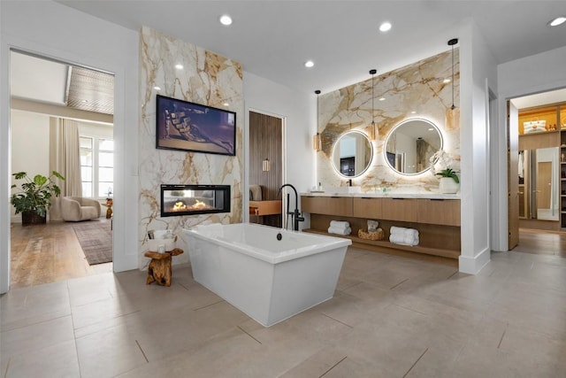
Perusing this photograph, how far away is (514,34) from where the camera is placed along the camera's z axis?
3.42 meters

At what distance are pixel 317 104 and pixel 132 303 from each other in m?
4.97

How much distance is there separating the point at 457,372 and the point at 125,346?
6.40 ft

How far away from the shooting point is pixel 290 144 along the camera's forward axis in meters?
5.37

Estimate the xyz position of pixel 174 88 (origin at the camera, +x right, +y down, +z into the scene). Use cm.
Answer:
(-143, -132, 356)

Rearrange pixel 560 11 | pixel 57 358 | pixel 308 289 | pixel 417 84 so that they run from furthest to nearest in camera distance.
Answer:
pixel 417 84 → pixel 560 11 → pixel 308 289 → pixel 57 358

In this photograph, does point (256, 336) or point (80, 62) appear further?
point (80, 62)

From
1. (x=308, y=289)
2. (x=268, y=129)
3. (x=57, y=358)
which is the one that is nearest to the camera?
(x=57, y=358)

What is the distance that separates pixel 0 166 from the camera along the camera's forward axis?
2.55 m

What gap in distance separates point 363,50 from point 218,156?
2598 millimetres

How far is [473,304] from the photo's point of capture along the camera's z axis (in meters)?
2.29

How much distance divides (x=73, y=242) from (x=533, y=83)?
7.85m

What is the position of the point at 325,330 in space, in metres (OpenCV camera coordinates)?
(0.29, 0.99, 1.88)

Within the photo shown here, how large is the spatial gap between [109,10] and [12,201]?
5962 mm

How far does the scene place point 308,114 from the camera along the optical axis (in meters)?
5.72

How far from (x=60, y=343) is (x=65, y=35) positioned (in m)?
3.04

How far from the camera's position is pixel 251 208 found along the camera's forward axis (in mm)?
5426

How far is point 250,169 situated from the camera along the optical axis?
6.17 m

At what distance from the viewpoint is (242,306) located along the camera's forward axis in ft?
7.12

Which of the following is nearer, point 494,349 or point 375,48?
point 494,349

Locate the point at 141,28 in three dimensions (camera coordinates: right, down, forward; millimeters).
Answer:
(-1730, -1963, 3303)

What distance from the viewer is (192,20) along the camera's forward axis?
3.19 metres

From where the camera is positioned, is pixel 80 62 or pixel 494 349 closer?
pixel 494 349
